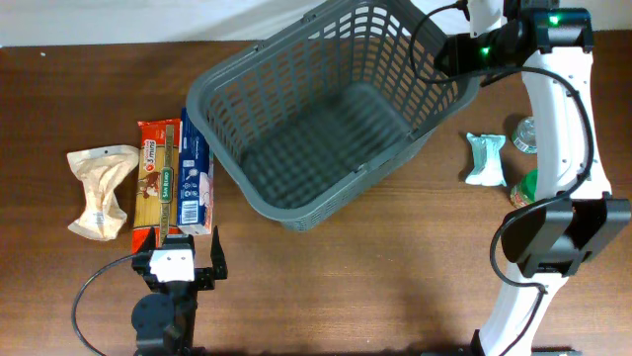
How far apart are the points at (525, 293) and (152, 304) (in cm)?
48.7
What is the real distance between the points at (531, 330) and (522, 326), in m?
0.02
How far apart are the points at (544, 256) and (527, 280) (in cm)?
4.7
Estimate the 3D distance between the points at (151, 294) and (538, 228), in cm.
48.8
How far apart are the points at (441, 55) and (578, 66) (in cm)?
27.6
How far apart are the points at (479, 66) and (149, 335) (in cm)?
60.4
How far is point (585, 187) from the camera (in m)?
0.48
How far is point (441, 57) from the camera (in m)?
0.77
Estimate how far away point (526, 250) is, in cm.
51.9
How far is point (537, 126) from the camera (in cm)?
54.2
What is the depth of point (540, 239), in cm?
50.1
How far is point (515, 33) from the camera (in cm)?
54.5
